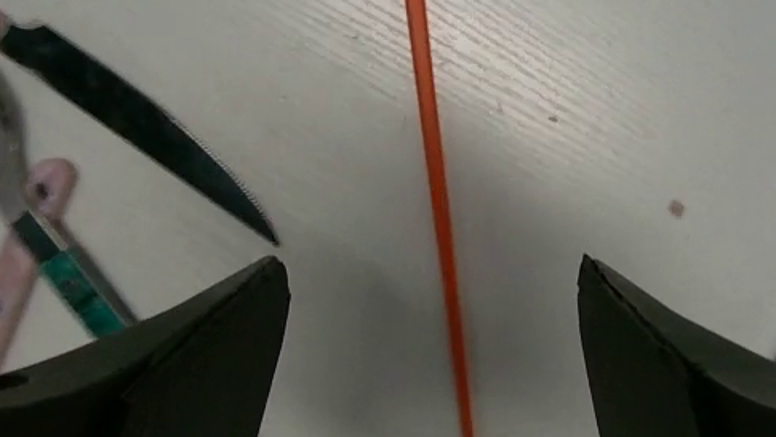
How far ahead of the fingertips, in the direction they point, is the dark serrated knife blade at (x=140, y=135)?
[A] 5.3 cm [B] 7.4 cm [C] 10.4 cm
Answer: B
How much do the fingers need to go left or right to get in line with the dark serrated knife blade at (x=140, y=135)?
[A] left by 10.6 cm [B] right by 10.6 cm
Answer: A
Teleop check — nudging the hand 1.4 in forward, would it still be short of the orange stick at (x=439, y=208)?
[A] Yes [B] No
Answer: A
